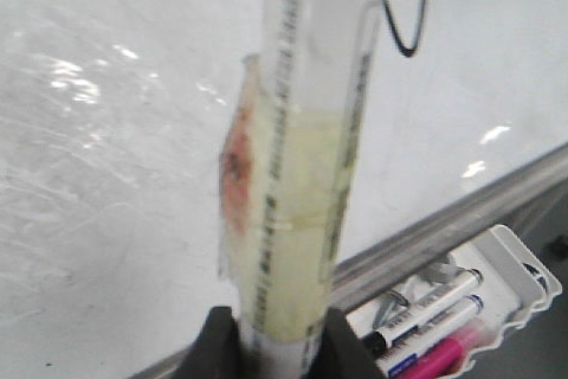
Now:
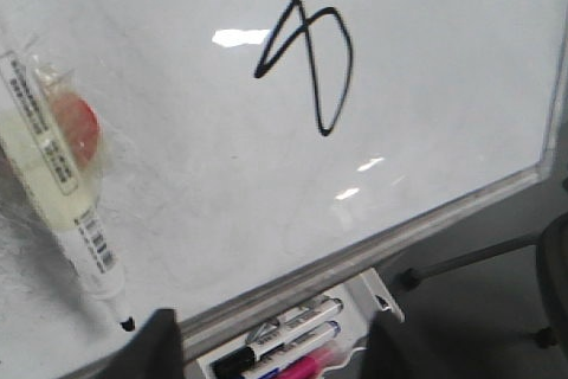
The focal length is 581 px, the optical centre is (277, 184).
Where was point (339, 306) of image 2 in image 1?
[477, 277]
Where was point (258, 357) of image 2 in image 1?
[390, 342]
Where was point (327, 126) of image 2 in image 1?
[408, 45]
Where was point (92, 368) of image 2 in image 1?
[166, 363]
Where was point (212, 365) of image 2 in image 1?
hidden
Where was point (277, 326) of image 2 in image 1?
[407, 306]
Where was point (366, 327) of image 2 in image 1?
[515, 299]
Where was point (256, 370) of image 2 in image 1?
[389, 357]
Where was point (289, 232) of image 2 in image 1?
[387, 181]
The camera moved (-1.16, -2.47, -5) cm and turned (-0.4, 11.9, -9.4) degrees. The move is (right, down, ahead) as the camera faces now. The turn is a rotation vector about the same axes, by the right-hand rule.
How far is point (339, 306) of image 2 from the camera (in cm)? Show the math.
Match in image 1: (477, 277)
Lens distortion: small
Corrected for the turn = (477, 277) rotated by (0.4, -11.9, 9.4) degrees = (333, 289)
Disparity in y = 289 − 306 = -17 px
Pixels from centre = 289 − 184 = 105 px
Depth = (focal length × move down − pixels from centre × move ahead) ÷ disparity = (581 × (-2.47) − 105 × (-5)) ÷ (-17) = (-1435.07 − (-525)) ÷ (-17) = -910.07 ÷ (-17) = 53.5 cm
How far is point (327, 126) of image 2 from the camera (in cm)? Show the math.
Match in image 1: (408, 45)
Lens distortion: small
Corrected for the turn = (408, 45) rotated by (0.4, -11.9, 9.4) degrees = (306, 58)
Disparity in y = 58 − 126 = -68 px
Pixels from centre = 58 − 184 = -126 px
Depth = (focal length × move down − pixels from centre × move ahead) ÷ disparity = (581 × (-2.47) − (-126) × (-5)) ÷ (-68) = (-1435.07 − 630) ÷ (-68) = -2065.07 ÷ (-68) = 30.4 cm
